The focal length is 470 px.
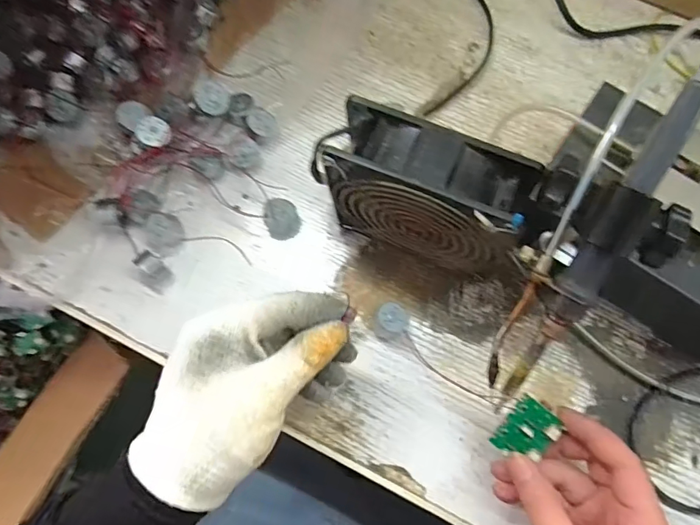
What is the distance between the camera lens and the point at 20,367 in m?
0.513

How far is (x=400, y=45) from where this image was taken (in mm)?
418

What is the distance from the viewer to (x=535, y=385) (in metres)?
0.329

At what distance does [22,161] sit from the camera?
385 millimetres

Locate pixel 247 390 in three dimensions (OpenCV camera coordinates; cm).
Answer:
(-5.1, 6.5, 24.2)

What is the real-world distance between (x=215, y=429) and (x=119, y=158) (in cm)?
24.1

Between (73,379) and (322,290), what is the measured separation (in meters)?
0.312

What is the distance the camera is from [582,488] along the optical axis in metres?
0.276

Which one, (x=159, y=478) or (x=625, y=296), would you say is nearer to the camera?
(x=159, y=478)

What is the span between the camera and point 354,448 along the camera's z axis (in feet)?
1.059

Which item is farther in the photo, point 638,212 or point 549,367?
point 549,367

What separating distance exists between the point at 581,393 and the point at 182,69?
0.405 meters

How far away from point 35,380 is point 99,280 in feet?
0.812

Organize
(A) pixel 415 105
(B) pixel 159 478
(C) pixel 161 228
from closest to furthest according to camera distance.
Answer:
(B) pixel 159 478 < (C) pixel 161 228 < (A) pixel 415 105

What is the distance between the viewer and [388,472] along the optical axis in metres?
0.315

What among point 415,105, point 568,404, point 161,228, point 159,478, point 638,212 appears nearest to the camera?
point 638,212

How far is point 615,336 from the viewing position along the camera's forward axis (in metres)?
0.333

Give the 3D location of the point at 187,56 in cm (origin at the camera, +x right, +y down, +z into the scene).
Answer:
(-13.4, -17.3, 40.6)

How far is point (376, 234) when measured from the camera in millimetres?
336

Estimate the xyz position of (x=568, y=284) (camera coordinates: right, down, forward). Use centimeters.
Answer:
(10.8, 1.1, 22.0)

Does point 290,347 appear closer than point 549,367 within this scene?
Yes

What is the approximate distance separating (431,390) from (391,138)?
179mm

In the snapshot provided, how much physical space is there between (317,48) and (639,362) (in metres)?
0.368
